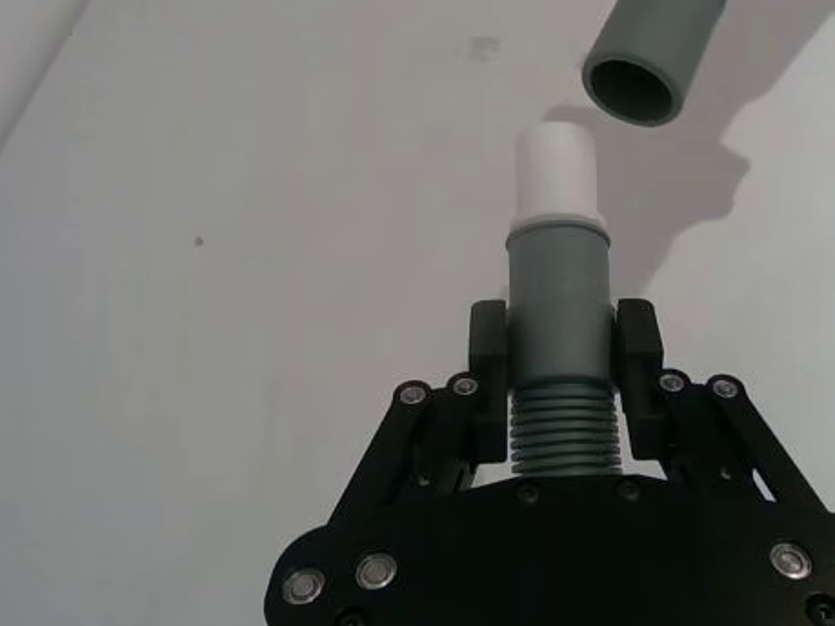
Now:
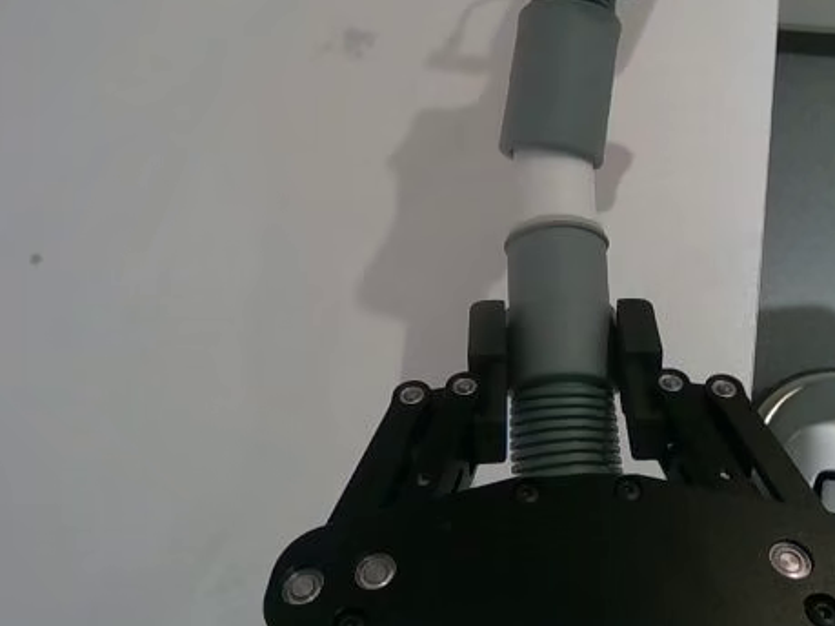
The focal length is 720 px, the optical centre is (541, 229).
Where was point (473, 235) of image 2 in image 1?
hidden
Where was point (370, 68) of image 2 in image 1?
[496, 75]
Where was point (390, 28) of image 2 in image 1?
[515, 37]
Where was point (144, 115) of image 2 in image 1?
[294, 116]
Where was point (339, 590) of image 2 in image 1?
on the gripper
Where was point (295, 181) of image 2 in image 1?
[427, 179]
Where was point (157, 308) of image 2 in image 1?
[305, 291]
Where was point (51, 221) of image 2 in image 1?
[216, 209]
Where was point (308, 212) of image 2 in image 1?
[439, 208]
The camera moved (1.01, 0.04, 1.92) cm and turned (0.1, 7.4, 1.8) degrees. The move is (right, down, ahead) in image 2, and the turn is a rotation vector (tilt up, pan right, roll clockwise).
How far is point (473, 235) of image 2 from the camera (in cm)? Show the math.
Same point in image 1: hidden, so can't triangulate
Estimated depth: about 32.3 cm
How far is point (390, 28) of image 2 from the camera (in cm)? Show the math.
Same point in image 1: (515, 37)
Lens distortion: small
Without the rotation = (515, 37) rotated by (-0.1, -7.4, -1.8) degrees = (415, 38)
Parallax in x = 415 - 390 = 25 px
Pixels from centre = 415 - 541 = -126 px
Depth = (focal length * move right - pixels from centre * move ahead) / parallax = (720 * 1.01 - (-126) * 1.92) / 25 = (727.2 - (-241.92)) / 25 = 969.12 / 25 = 38.8 cm
